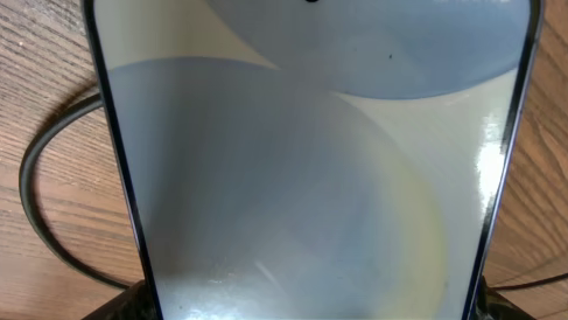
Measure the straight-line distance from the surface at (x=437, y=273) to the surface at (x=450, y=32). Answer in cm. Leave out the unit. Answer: 5.0
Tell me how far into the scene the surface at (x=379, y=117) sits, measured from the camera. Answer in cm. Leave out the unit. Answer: 6.7
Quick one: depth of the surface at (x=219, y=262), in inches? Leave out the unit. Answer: 3.3
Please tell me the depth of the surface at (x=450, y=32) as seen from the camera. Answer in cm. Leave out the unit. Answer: 5.9
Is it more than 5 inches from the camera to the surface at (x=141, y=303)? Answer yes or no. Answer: No
